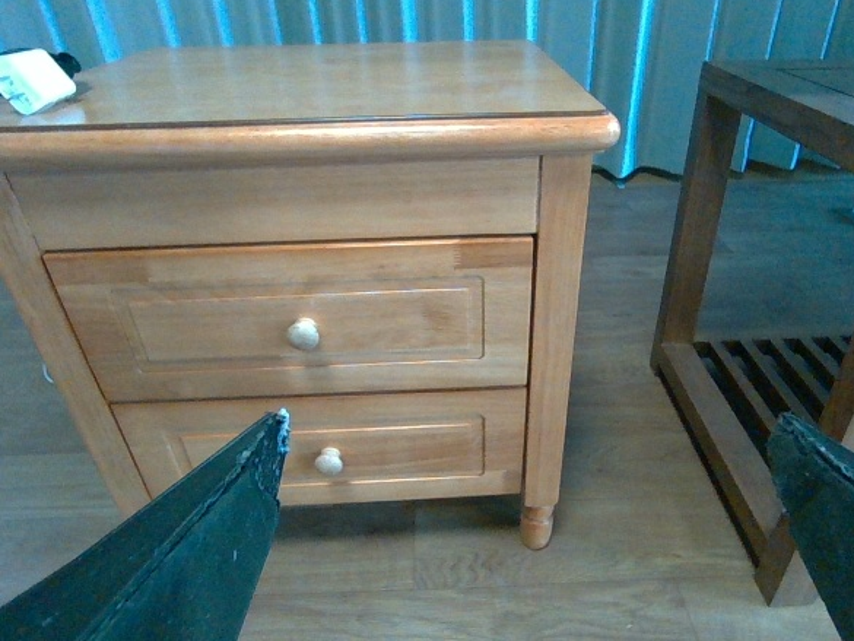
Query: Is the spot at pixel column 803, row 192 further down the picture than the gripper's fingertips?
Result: no
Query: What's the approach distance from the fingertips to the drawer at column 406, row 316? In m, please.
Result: 0.326 m
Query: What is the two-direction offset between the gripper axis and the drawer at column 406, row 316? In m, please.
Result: left: 0.060 m, down: 0.180 m
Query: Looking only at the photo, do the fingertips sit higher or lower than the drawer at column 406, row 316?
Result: lower
